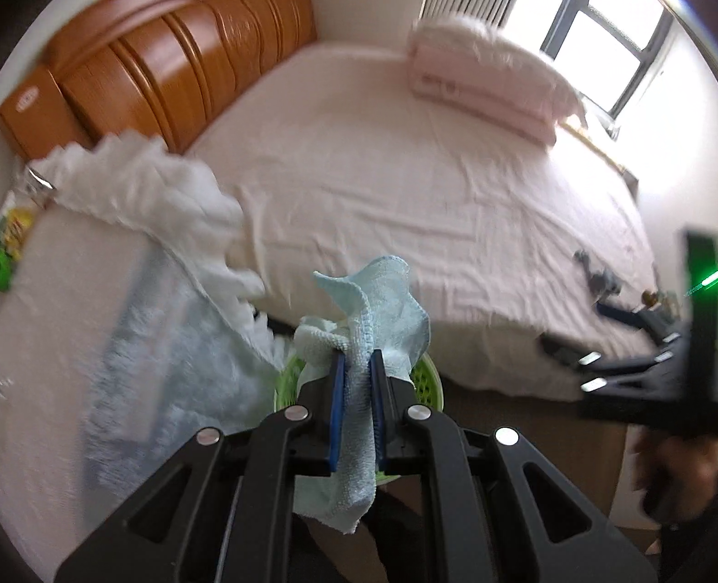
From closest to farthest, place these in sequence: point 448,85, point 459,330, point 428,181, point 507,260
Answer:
point 459,330 → point 507,260 → point 428,181 → point 448,85

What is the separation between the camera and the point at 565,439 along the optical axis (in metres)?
0.821

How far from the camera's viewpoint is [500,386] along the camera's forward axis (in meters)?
0.606

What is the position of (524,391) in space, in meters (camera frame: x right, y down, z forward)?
(0.435, 0.262, 0.612)

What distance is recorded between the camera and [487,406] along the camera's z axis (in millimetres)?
882

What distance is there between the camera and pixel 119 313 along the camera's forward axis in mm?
148

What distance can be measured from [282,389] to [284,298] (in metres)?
0.179

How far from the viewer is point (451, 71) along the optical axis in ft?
2.337

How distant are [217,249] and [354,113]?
718 mm

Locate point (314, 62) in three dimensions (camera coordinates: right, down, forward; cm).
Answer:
(-18.7, -99.1, 90.6)

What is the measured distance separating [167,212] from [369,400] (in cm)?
19.3

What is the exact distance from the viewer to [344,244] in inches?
21.38

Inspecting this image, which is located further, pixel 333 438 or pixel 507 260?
pixel 507 260

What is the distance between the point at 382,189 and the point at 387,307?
538 mm

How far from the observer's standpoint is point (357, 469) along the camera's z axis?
106 millimetres

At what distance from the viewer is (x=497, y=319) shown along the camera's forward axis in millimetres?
504

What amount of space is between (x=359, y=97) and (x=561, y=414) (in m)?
1.441

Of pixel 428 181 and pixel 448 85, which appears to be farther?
pixel 448 85

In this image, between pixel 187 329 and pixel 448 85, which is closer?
pixel 187 329

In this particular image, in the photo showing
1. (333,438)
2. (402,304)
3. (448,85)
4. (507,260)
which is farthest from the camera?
(448,85)

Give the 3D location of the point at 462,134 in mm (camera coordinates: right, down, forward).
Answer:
(344, -520, 782)

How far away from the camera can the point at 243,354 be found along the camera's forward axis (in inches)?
13.62

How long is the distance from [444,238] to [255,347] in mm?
437
